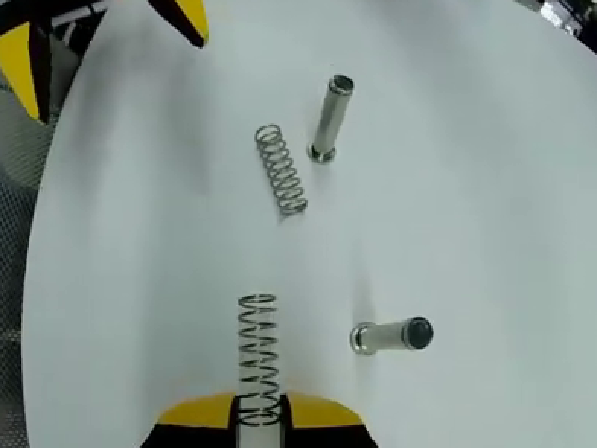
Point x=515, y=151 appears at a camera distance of nine inches.
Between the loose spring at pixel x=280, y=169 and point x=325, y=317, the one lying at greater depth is the loose spring at pixel x=280, y=169.
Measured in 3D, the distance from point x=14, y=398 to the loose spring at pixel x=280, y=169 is nine inches.
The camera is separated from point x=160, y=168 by seven inches.
